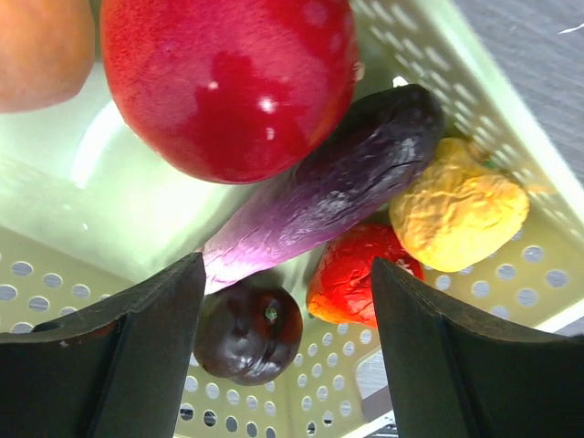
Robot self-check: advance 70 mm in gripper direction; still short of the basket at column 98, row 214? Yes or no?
no
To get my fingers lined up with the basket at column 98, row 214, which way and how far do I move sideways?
left 10 cm
